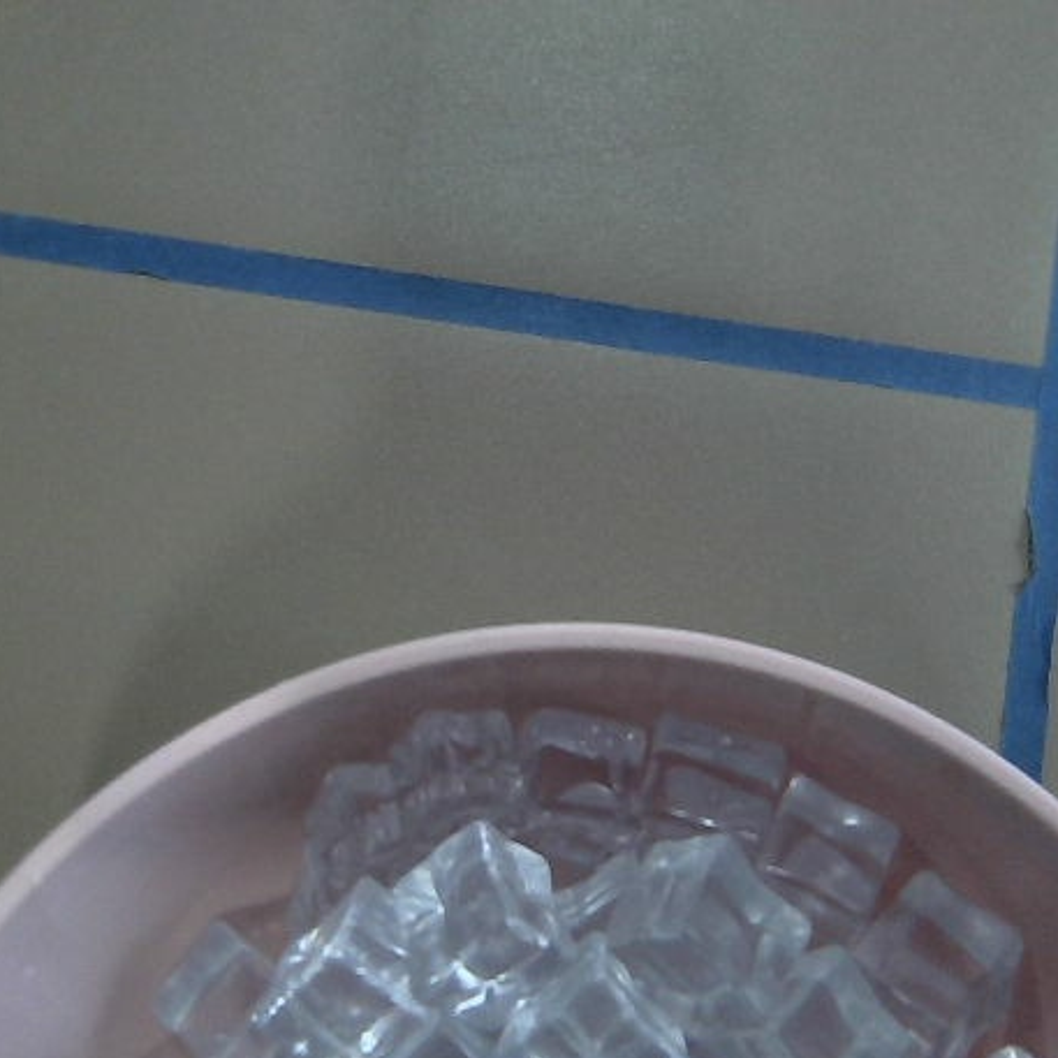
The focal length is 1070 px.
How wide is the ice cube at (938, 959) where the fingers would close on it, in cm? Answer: 2.8 centimetres
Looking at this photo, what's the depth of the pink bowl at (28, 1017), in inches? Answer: 6.5 inches
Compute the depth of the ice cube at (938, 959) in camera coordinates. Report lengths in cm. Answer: 18.4 centimetres
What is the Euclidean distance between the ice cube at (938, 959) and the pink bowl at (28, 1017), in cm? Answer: 14.9 centimetres
